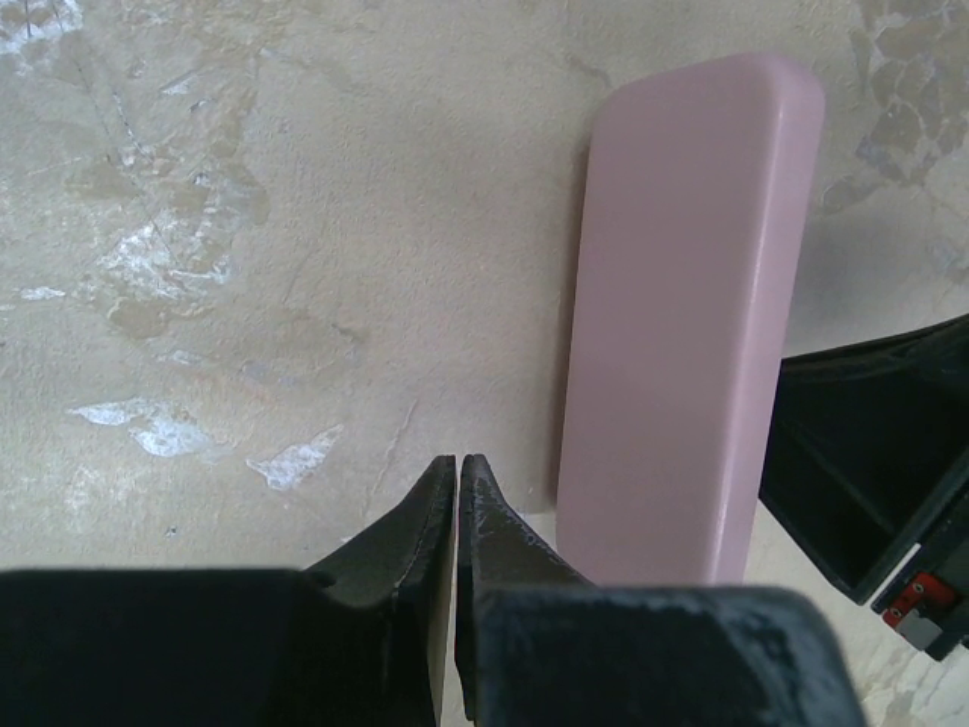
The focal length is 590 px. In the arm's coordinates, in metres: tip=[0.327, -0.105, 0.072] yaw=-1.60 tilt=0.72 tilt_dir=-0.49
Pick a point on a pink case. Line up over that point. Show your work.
Pink case: at (704, 150)
Spot straight below the gripper: (404, 409)
Gap right in the picture: about 0.060 m
Gap up in the picture: about 0.078 m
Picture right, in the arm's axes = (cos(yaw), sin(yaw)) = (cos(-1.60), sin(-1.60)) = (-0.029, -1.000)
Picture up, in the arm's axes = (-sin(yaw), cos(yaw)) = (1.000, -0.029)
Move = gap right * picture right + gap up * picture up = 0.060 * (-0.029, -1.000) + 0.078 * (1.000, -0.029) = (0.076, -0.062) m
Target = tip + move = (0.327, -0.105) + (0.076, -0.062) = (0.403, -0.167) m
Distance to move = sqrt(0.076^2 + (-0.062)^2) = 0.098 m
Already lined up (within 0.02 m)? 0.098 >= 0.02, so no
